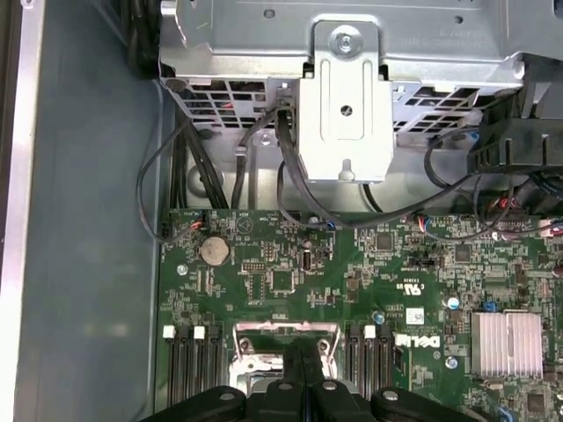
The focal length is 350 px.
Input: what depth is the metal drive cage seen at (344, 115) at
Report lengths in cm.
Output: 17.8
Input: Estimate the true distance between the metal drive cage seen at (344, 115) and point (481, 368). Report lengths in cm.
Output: 20.2
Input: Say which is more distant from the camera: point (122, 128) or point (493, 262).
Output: point (493, 262)
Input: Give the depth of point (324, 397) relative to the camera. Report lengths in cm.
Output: 10.0
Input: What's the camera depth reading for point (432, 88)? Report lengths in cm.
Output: 19.0
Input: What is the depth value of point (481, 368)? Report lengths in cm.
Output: 24.1
